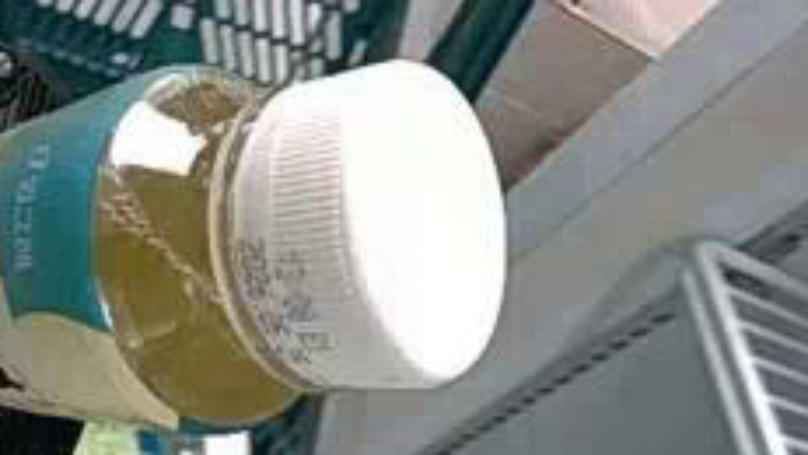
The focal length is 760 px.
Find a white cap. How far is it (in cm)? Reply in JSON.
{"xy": [369, 208], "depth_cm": 8.5}
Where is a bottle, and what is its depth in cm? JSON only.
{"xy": [208, 250], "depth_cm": 9.4}
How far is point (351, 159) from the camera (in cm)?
8.4
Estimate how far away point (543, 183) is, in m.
0.35
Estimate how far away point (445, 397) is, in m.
0.46
